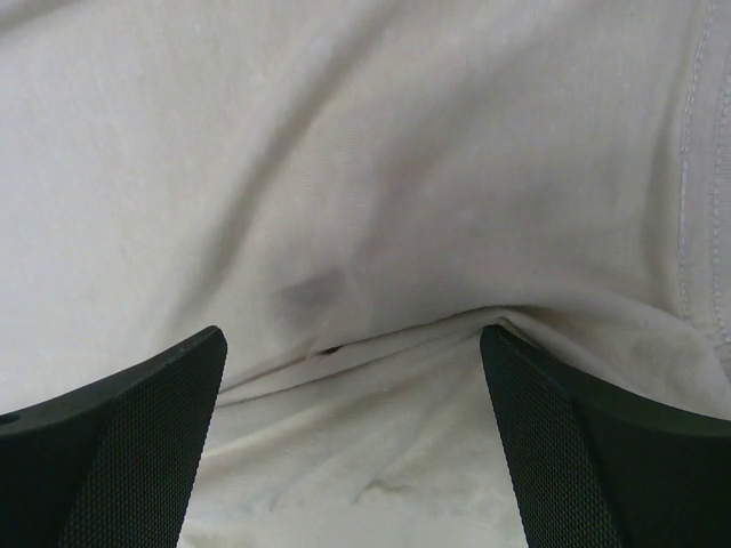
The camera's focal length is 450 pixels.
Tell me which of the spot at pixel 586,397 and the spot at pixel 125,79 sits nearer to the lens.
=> spot at pixel 586,397
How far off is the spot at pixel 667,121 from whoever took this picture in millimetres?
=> 122
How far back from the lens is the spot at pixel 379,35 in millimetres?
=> 135
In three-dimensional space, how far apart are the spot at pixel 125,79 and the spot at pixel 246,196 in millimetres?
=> 62
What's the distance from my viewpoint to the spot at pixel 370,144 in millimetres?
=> 145
